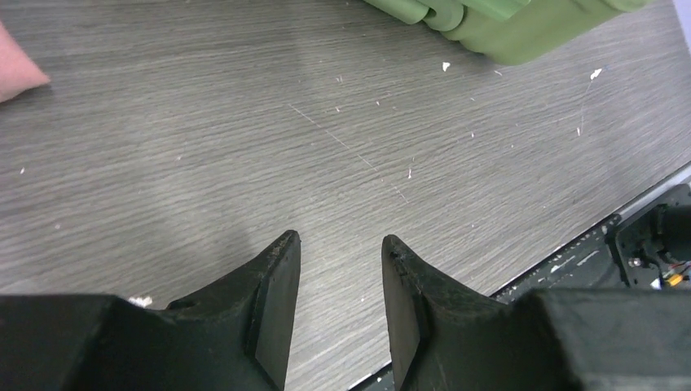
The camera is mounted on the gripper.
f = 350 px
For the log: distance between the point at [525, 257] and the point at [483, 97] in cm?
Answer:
14.7 centimetres
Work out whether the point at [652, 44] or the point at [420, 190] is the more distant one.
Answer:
the point at [652, 44]
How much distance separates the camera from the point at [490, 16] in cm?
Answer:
23.9 centimetres
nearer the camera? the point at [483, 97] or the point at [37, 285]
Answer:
the point at [37, 285]
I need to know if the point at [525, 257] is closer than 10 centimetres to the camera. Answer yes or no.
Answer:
no
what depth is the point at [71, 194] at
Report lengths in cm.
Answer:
17.2 centimetres
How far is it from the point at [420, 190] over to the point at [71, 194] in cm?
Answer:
21.5 centimetres
